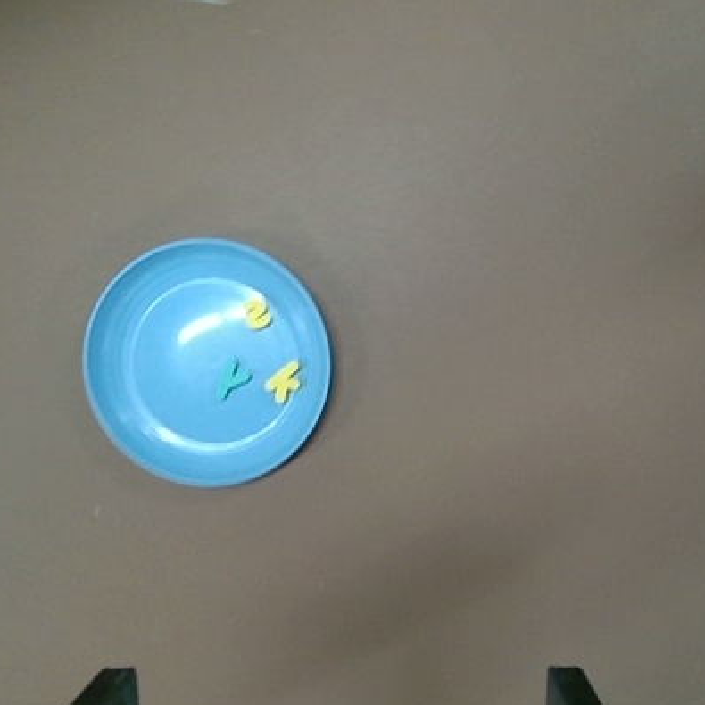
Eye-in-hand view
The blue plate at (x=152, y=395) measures 20.1 cm across.
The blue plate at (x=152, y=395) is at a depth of 57.1 cm.
